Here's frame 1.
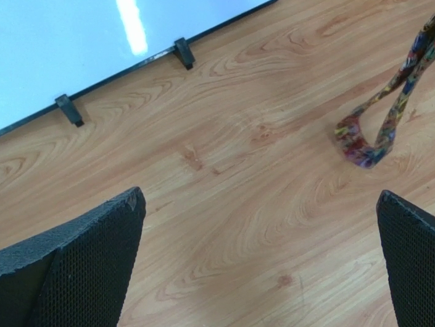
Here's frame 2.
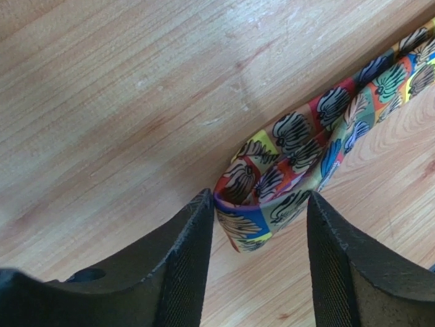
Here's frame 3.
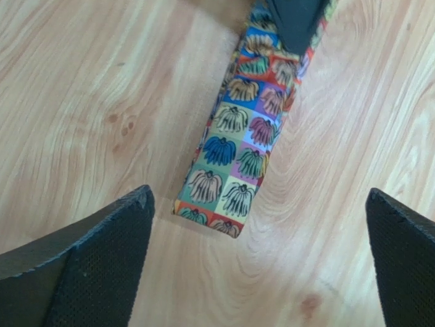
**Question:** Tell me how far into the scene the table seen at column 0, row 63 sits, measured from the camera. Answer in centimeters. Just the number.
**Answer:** 24.9

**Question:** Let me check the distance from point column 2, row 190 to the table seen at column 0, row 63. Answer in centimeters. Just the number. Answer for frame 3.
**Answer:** 7.5

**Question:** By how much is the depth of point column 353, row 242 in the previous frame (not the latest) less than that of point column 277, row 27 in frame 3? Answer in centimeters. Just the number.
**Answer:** 13.7

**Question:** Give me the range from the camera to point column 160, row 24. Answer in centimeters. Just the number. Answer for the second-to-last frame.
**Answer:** 12.7

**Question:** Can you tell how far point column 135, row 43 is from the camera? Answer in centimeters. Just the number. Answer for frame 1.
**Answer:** 46.3

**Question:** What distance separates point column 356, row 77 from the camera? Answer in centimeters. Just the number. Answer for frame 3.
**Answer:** 26.9

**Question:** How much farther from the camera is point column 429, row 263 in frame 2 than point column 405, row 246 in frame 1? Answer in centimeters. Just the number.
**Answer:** 19.1

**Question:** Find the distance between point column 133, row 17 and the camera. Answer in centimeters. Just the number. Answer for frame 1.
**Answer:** 45.7

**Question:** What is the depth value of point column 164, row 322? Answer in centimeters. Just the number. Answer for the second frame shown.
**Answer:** 7.3

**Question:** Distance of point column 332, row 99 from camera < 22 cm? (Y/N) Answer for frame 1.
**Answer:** N

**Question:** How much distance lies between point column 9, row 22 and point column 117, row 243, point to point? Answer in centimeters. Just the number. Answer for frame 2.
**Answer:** 8.9

